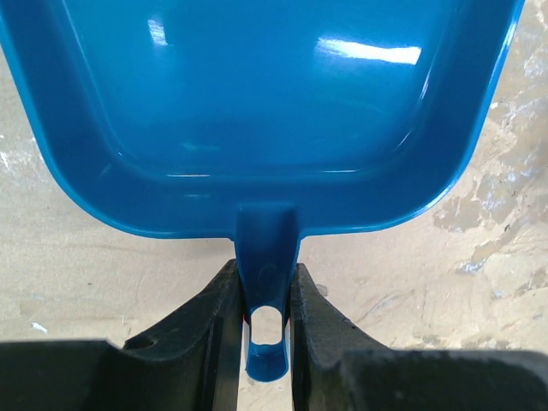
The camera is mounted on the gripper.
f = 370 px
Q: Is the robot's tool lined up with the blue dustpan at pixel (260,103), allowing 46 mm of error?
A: No.
